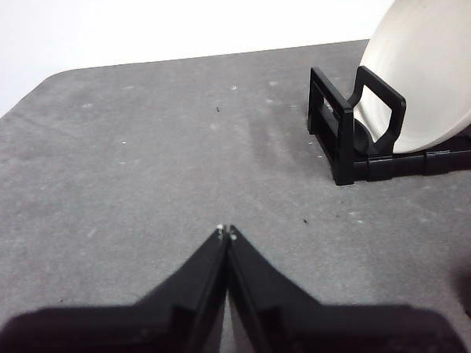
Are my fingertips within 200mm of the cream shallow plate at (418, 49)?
No.
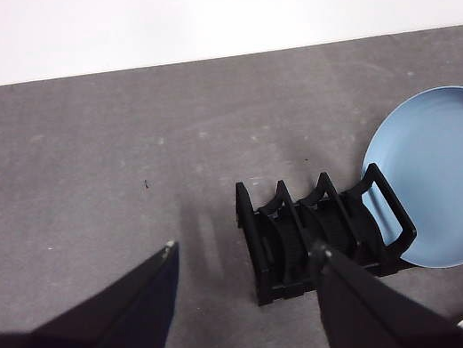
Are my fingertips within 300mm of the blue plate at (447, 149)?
No.
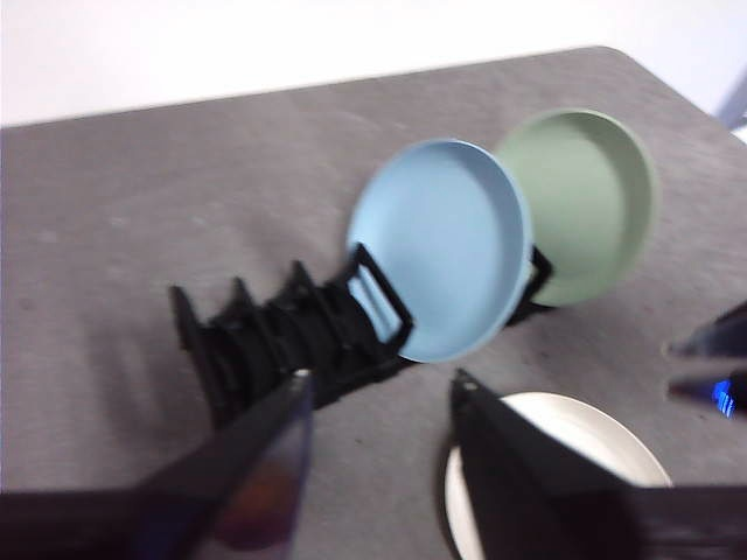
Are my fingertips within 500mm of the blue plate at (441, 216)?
Yes.
